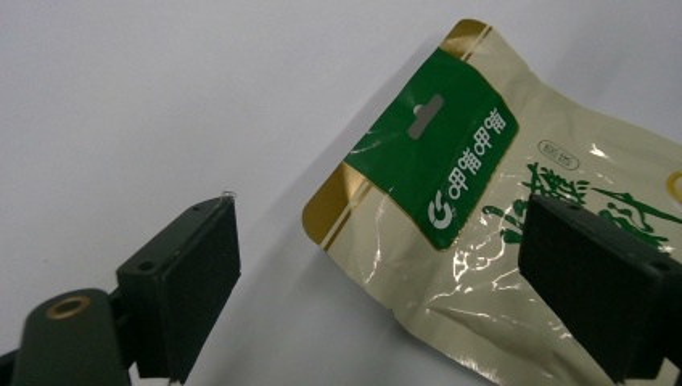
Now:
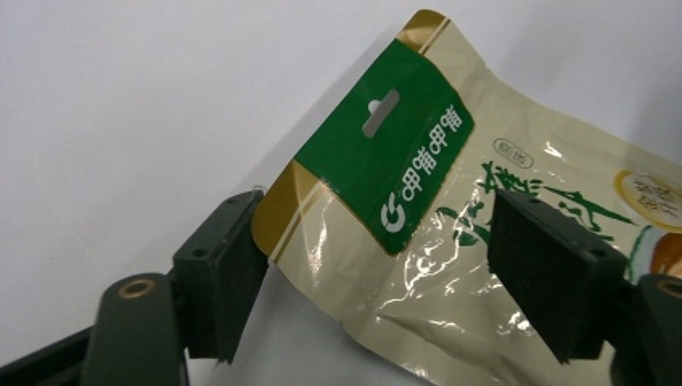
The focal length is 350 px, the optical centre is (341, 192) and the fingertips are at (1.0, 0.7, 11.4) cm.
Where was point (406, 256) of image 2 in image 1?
[454, 251]
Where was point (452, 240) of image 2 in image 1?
[499, 237]
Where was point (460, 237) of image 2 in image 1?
[506, 235]
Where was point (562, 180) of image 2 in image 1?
[610, 182]
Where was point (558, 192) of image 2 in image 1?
[608, 193]
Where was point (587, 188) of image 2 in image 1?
[638, 190]
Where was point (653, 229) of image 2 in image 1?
out of view
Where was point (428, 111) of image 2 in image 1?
[472, 114]
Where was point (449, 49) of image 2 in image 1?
[492, 55]
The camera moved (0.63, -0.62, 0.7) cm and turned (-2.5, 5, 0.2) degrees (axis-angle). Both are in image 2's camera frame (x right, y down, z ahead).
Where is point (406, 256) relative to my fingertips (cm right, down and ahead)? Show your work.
In image 1: (454, 251)
Lens distortion: small
Corrected for the turn = (454, 251) rotated by (2.5, -5, -0.2) degrees = (421, 234)
Parallax in y = 234 − 256 = -22 px
Pixels from centre = 234 − 192 = 42 px
Depth = (focal length × move down − pixels from centre × move ahead) ÷ parallax = (350 × (-0.62) − 42 × 0.7) ÷ (-22) = (-217 − 29.4) ÷ (-22) = -246.4 ÷ (-22) = 11.2 cm
Right of the camera = (x − centre x) × depth ÷ focal length = (406 − 341) × 11.2 ÷ 350 = 2.1 cm
Down from the camera = (y − centre y) × depth ÷ focal length = (256 − 192) × 11.2 ÷ 350 = 2.0 cm
Offset = (right, down, depth) − fingertips = (2.1, 2.0, 11.2) − (1.0, 0.7, 11.4) = (1.1, 1.3, -0.2) cm
Is that point where the fingertips would close? maybe
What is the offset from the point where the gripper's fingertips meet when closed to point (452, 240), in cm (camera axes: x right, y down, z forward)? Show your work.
In image 1: (499, 237)
Lens distortion: small
Corrected for the turn = (499, 237) rotated by (2.5, -5, -0.2) degrees = (463, 220)
Parallax in y = 220 − 240 = -20 px
Pixels from centre = 220 − 192 = 28 px
Depth = (focal length × move down − pixels from centre × move ahead) ÷ parallax = (350 × (-0.62) − 28 × 0.7) ÷ (-20) = (-217 − 19.6) ÷ (-20) = -236.6 ÷ (-20) = 11.8 cm
Right of the camera = (x − centre x) × depth ÷ focal length = (452 − 341) × 11.8 ÷ 350 = 3.7 cm
Down from the camera = (y − centre y) × depth ÷ focal length = (240 − 192) × 11.8 ÷ 350 = 1.6 cm
Offset = (right, down, depth) − fingertips = (3.7, 1.6, 11.8) − (1.0, 0.7, 11.4) = (2.7, 0.9, 0.4) cm
Is that point where the fingertips would close? maybe
